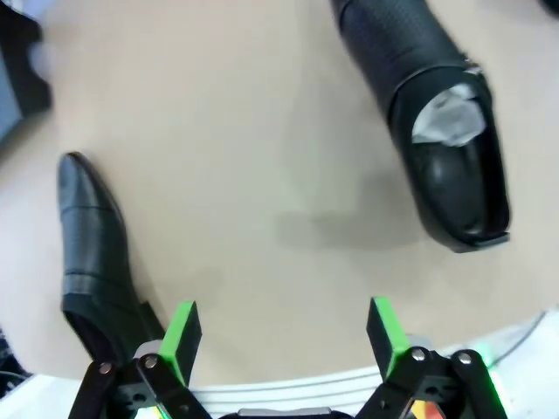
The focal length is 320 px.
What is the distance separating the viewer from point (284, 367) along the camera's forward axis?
0.328 metres

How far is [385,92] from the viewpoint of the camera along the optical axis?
18.4 cm

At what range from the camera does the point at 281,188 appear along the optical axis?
0.286m

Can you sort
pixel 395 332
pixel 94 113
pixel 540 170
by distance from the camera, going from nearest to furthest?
1. pixel 395 332
2. pixel 540 170
3. pixel 94 113

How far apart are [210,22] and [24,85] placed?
25.2cm

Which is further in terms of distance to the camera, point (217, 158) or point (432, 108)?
point (217, 158)

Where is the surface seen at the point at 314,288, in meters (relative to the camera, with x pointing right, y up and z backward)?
(0.034, -0.071, -0.300)

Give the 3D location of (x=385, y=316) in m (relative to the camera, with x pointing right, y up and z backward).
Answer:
(0.042, -0.040, -0.117)

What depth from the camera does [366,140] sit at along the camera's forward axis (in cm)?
26.1

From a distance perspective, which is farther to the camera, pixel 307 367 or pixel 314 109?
pixel 307 367

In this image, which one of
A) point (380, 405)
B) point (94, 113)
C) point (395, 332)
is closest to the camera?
point (380, 405)

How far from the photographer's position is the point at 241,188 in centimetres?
29.4

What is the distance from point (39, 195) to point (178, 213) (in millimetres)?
246

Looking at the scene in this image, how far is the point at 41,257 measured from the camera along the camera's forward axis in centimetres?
38.6

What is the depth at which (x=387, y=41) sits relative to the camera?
0.601ft

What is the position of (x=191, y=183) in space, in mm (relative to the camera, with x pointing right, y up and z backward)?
(-87, 32, -304)

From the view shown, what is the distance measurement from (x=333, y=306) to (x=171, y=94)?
266mm

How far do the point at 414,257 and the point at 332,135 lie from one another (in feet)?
0.441

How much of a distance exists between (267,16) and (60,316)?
510mm

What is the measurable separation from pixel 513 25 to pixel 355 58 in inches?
6.97

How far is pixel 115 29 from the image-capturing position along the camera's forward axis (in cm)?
28.7

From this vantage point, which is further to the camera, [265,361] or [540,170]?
[265,361]

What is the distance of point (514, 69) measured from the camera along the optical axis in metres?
0.213
